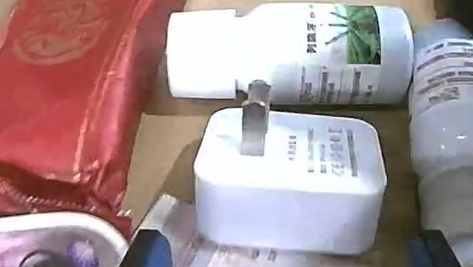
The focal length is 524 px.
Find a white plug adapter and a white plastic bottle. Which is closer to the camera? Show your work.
White plug adapter: pixel (288, 182), depth ~ 13.0 cm
White plastic bottle: pixel (293, 52), depth ~ 16.0 cm
Comparison: 13.0 < 16.0
Closer: white plug adapter
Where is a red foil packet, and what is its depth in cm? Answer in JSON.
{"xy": [62, 75], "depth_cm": 16.2}
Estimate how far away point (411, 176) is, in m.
0.169
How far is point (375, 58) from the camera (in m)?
0.162
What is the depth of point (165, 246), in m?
0.110
